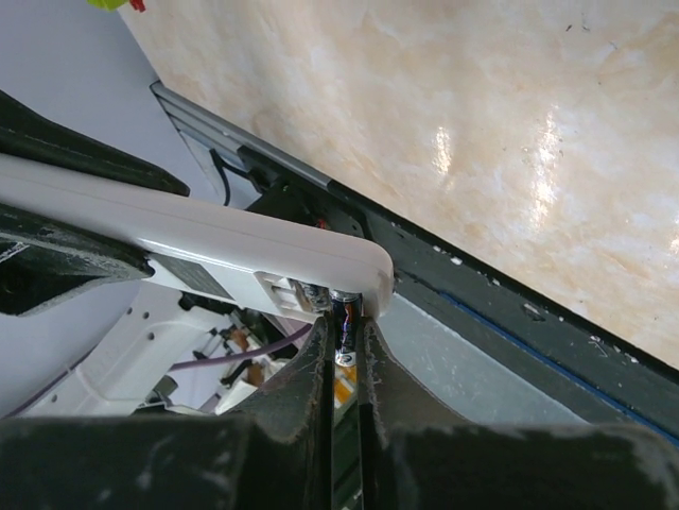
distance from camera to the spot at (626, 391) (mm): 289
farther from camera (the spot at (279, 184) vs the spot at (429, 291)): spot at (279, 184)
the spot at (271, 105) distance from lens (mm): 397
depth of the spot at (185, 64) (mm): 479
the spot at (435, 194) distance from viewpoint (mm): 302
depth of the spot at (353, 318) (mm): 125
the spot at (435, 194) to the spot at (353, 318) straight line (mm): 195
